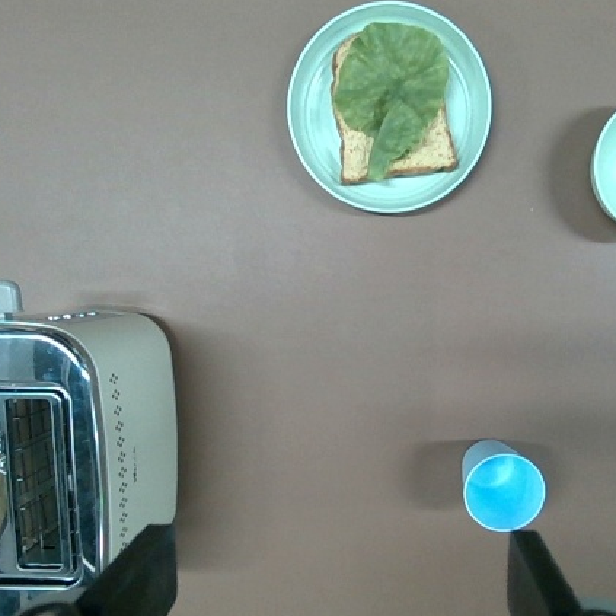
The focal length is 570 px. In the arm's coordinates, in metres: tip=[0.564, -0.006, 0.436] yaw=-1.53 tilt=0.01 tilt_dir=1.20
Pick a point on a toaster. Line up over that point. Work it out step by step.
Toaster: pixel (69, 391)
Where the gripper would land: (374, 371)
Error right in the image ≈ -0.230 m
Error up in the image ≈ 0.011 m (measured parallel to the ground, though from here the point appears below the landing spot)
Image right, in the arm's axes = (cos(yaw), sin(yaw)) = (cos(-1.53), sin(-1.53)) = (0.041, -0.999)
Image up, in the arm's axes = (-sin(yaw), cos(yaw)) = (0.999, 0.041)
Move = error right × image right + error up × image up = -0.230 × (0.041, -0.999) + 0.011 × (0.999, 0.041) = (0.002, 0.230) m
New position = tip + move = (0.564, -0.006) + (0.002, 0.230) = (0.566, 0.224) m
Length of the move = √(0.002² + 0.230²) = 0.230 m
Lined up already (within 0.02 m)? 0.230 ≥ 0.02, so no
